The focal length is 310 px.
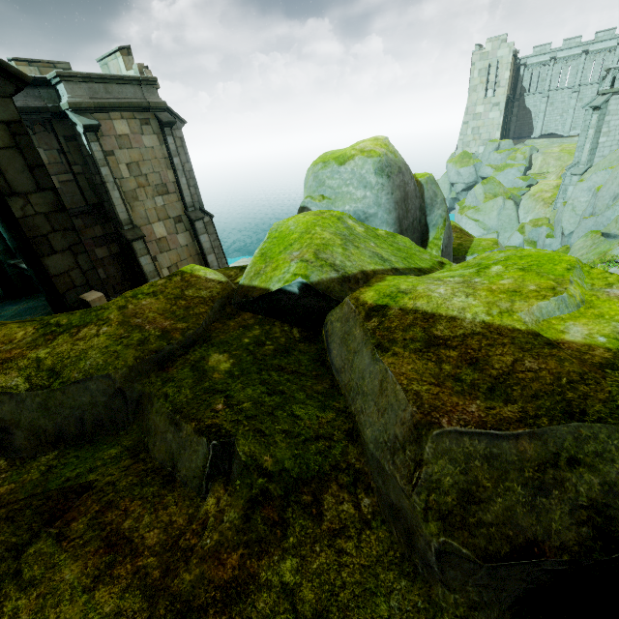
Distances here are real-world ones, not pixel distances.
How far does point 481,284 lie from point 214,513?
7.74 feet

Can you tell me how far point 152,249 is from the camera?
16.0m

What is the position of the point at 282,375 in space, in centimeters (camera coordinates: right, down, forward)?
(-23, 58, 269)

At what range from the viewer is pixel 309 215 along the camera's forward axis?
4496 mm

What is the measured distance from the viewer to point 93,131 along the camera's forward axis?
13047mm

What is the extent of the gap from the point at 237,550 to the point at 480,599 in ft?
3.86

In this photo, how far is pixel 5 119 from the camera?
198 inches

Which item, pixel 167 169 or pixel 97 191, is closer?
pixel 97 191

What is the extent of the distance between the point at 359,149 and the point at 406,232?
209 centimetres

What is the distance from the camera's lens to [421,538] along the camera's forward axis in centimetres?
145

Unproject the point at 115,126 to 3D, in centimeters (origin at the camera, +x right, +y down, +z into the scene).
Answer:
(-870, -822, 1388)

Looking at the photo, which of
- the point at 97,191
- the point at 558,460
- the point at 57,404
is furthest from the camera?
the point at 97,191

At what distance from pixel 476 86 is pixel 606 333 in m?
55.9

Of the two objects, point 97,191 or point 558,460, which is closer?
point 558,460

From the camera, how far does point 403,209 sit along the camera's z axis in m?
6.91

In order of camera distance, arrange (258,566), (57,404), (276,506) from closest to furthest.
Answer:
(258,566) → (276,506) → (57,404)

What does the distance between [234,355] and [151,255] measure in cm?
1498

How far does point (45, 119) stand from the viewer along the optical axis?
12.6 m

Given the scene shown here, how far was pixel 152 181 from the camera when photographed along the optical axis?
51.2 ft

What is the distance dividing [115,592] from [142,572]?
0.13 metres

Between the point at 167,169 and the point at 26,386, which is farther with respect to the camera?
the point at 167,169

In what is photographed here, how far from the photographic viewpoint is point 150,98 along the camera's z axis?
14742mm

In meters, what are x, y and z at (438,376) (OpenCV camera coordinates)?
(0.73, 0.38, 1.75)
